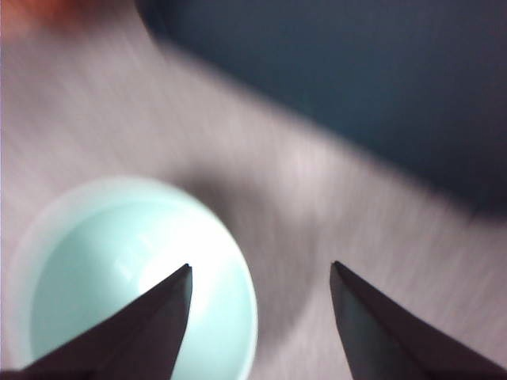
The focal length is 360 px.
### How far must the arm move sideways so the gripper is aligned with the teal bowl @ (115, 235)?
0.083 m to the left

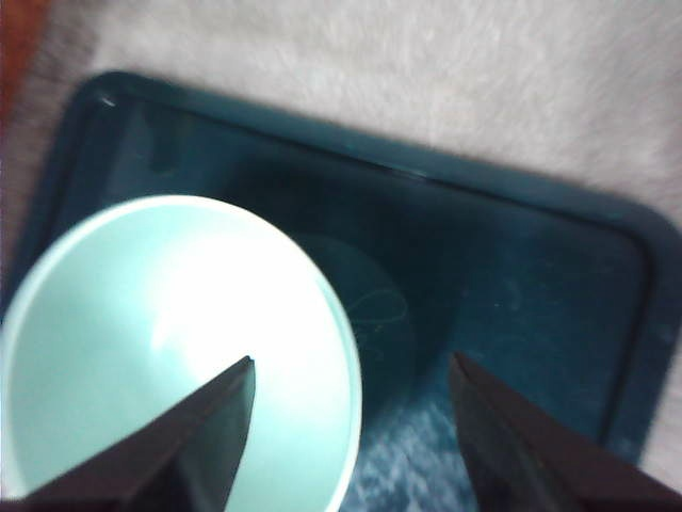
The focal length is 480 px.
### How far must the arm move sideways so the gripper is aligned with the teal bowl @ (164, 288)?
0.072 m to the left

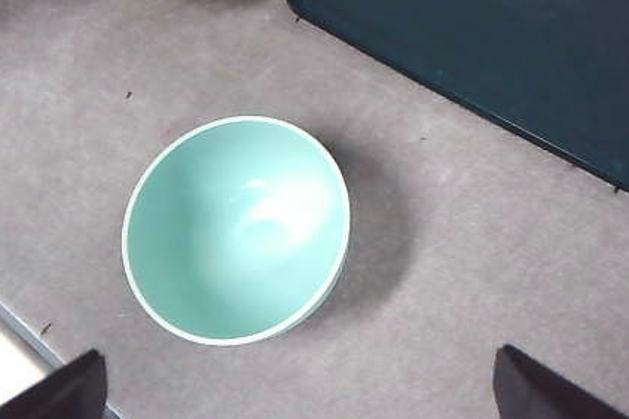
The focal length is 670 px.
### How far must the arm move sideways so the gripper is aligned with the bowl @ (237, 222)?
0.037 m to the left

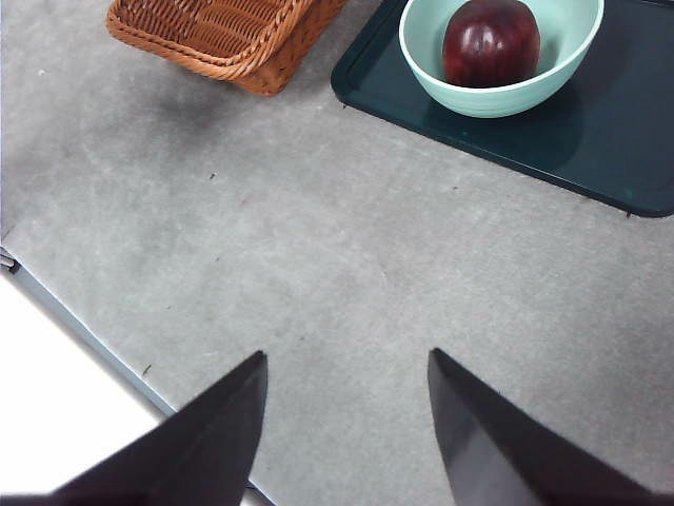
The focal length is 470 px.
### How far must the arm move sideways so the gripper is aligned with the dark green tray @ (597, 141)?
0.158 m to the right

